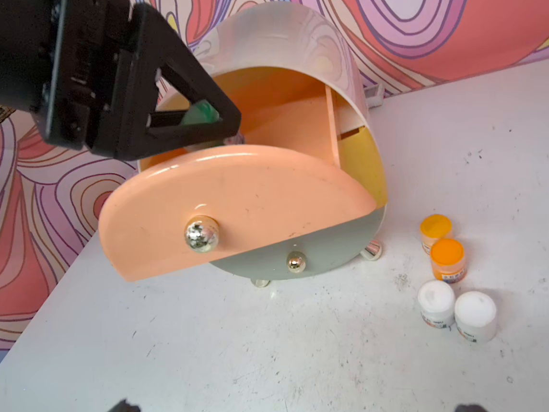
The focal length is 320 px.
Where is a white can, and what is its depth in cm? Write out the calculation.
Position in the image: (435, 295)
Edge pixels: (436, 280), (436, 327)
Span in pixels = 327 - 280 = 47 px
True span ~ 4.3 cm
Distance from the camera = focal length * true span / span in pixels = 320 * 4.3 / 47 = 29.3 cm
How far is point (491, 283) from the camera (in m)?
0.33
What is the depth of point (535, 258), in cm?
32.2
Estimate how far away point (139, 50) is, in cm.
15.8
